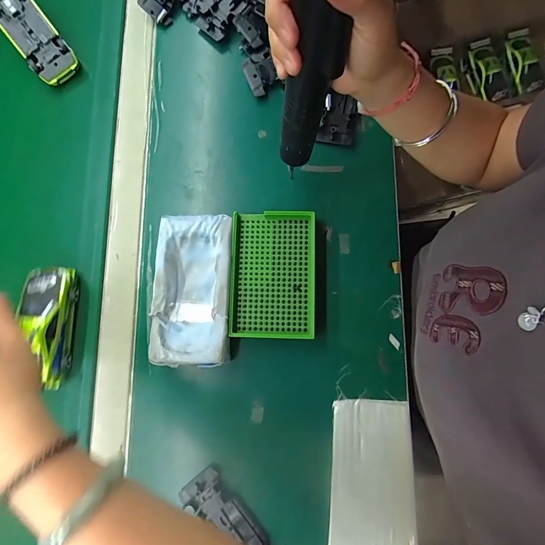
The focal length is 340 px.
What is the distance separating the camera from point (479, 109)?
33.7cm

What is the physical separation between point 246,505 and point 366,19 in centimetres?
42.5

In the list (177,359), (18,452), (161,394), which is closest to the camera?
(18,452)

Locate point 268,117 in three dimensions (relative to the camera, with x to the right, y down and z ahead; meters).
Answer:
(-0.005, -0.189, 0.409)

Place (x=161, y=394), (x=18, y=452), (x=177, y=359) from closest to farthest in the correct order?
(x=18, y=452) < (x=177, y=359) < (x=161, y=394)

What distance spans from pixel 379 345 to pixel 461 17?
80.7 cm

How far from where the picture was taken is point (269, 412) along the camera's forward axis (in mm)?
401

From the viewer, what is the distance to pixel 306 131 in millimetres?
300

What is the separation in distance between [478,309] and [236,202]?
0.906 feet

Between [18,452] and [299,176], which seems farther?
[299,176]

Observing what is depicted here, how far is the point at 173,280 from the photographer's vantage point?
1.202ft

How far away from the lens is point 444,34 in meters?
0.785

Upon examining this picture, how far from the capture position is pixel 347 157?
0.397 meters

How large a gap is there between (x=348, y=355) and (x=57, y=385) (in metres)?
0.321

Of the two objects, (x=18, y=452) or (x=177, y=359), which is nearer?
(x=18, y=452)

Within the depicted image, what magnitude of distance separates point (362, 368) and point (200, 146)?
12.69 inches

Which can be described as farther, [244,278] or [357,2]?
[244,278]

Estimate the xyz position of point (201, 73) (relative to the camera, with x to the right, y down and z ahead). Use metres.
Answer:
(-0.091, -0.255, 0.431)

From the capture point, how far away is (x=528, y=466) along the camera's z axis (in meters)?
0.178

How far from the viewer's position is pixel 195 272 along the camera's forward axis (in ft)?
1.223

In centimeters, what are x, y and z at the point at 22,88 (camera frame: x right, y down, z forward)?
(-34.7, -25.5, 46.6)

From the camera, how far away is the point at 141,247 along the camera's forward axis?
15.85 inches

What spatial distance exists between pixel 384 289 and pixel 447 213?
1.112 ft
